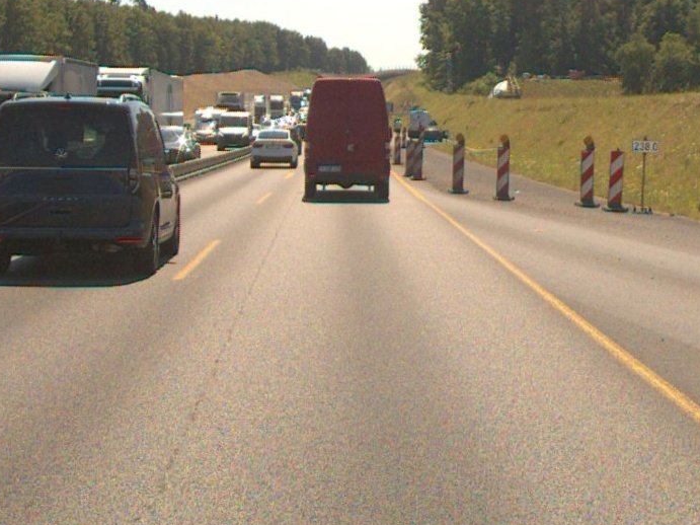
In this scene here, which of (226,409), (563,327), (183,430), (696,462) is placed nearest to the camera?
(696,462)

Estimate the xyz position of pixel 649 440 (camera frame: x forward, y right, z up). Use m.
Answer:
(8.33, 1.52, -0.85)

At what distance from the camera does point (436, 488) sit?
718 centimetres

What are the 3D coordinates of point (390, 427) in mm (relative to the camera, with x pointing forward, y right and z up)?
(8551, 211, -811)

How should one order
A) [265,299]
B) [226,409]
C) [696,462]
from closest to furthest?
[696,462] → [226,409] → [265,299]

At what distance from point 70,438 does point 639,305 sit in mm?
7607

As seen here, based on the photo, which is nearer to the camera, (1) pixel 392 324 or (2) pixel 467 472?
(2) pixel 467 472

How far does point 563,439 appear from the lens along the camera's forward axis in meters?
8.36

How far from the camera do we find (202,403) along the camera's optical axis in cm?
926

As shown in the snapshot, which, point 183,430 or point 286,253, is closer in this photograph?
point 183,430

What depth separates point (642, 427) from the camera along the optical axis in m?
8.67

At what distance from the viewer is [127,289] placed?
15.8m

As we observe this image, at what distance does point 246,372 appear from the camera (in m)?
10.5

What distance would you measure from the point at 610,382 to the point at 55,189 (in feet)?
24.3

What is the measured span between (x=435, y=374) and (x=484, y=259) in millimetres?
9047

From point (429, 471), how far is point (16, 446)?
80.2 inches

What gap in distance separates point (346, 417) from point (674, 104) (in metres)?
56.8

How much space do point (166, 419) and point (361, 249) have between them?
1248 cm

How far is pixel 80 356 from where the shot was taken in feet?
36.4

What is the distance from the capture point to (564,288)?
53.3 feet

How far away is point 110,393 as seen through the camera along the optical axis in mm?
9717

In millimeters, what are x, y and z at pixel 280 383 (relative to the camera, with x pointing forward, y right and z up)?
(10084, -428, -701)

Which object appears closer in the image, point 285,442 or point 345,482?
point 345,482
